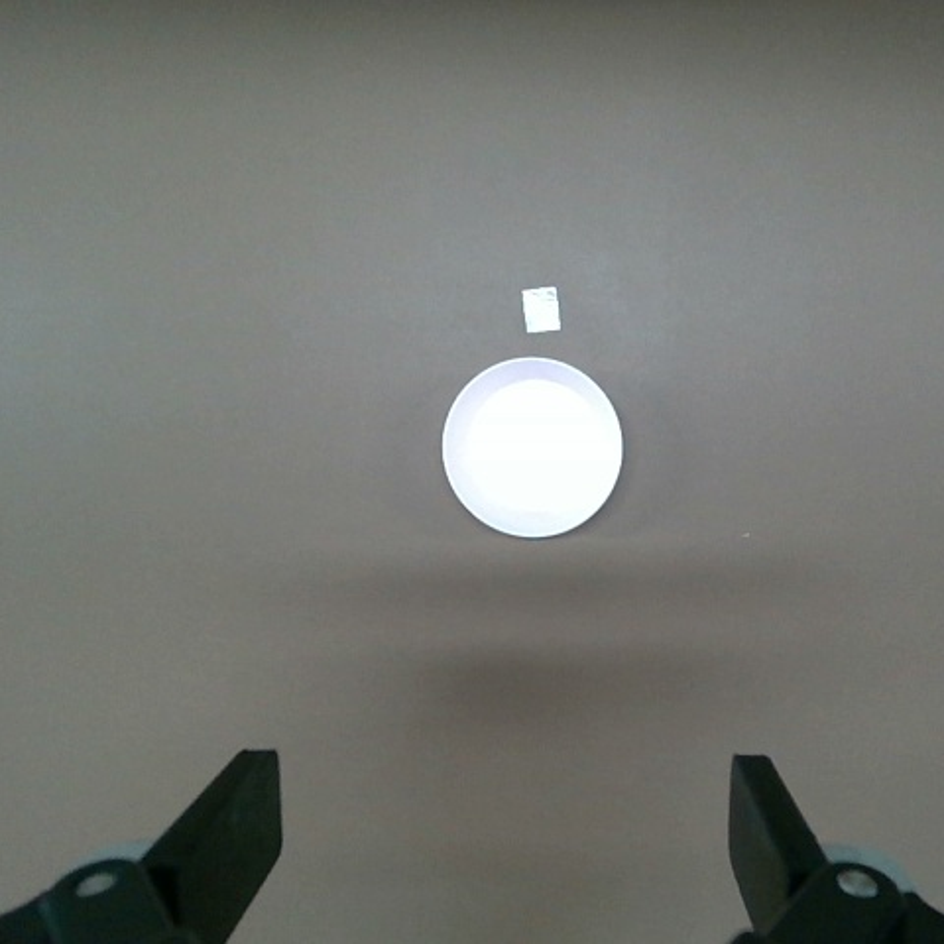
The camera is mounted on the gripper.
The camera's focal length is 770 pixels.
Q: What's the actual width across the round bowl?
a. 5 inches b. 10 inches
A: a.
Q: Not the pixel distance, the real one: how far is the brown table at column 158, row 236 from the small white square tag at column 545, row 307?
a. 6 inches b. 11 inches
A: b.
